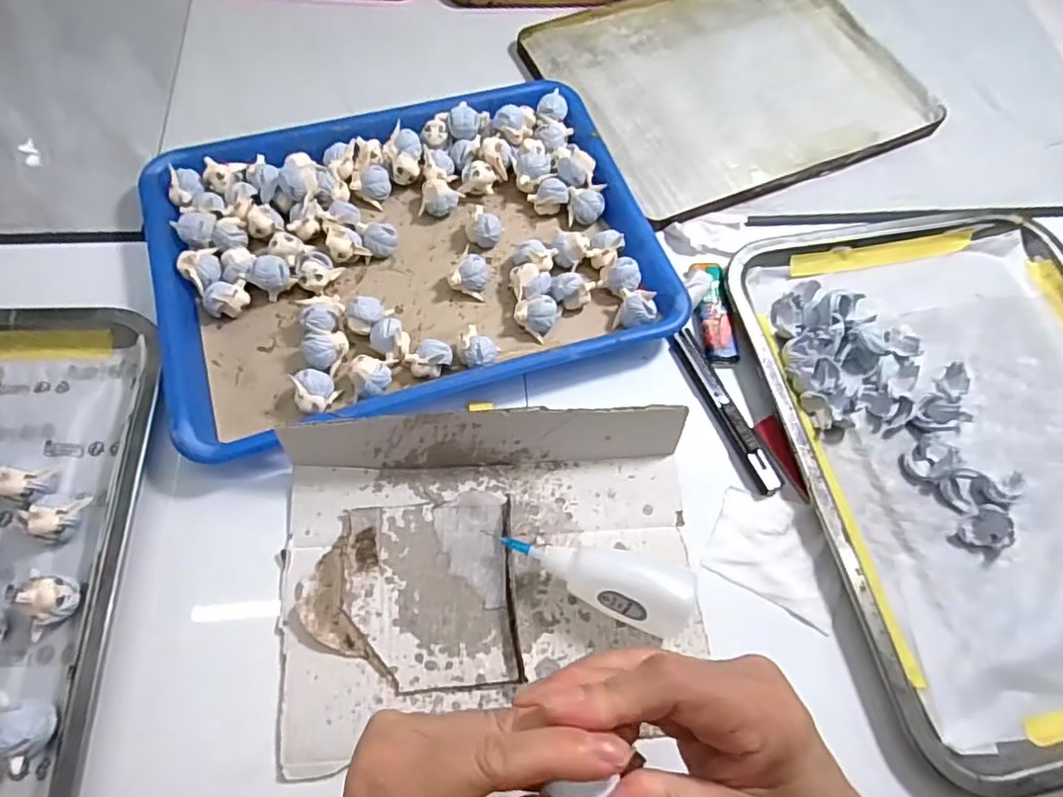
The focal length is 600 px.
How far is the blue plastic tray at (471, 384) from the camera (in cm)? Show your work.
Edge pixels: (161, 391), (680, 277)
Real span parallel to the image plane ≈ 36.6 cm
Apparent span = √((680 - 161)² + (391 - 277)²) = 531 px
Depth = focal length × real span / apparent span = 600 × 36.6 / 531 = 41.4 cm
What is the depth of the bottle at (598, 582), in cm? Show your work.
Edge pixels: (500, 541), (695, 609)
Real span parallel to the image plane ≈ 11.4 cm
Apparent span = √((695 - 500)² + (609 - 541)²) = 207 px
Depth = focal length × real span / apparent span = 600 × 11.4 / 207 = 33.0 cm
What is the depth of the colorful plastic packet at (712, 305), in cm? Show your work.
Edge pixels: (701, 262), (721, 361)
Real span parallel to the image plane ≈ 7.0 cm
Apparent span = √((721 - 701)² + (361 - 262)²) = 101 px
Depth = focal length × real span / apparent span = 600 × 7.0 / 101 = 41.6 cm
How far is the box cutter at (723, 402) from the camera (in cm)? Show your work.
Edge pixels: (677, 332), (776, 494)
Real span parallel to the image plane ≈ 12.3 cm
Apparent span = √((776 - 677)² + (494 - 332)²) = 190 px
Depth = focal length × real span / apparent span = 600 × 12.3 / 190 = 38.8 cm
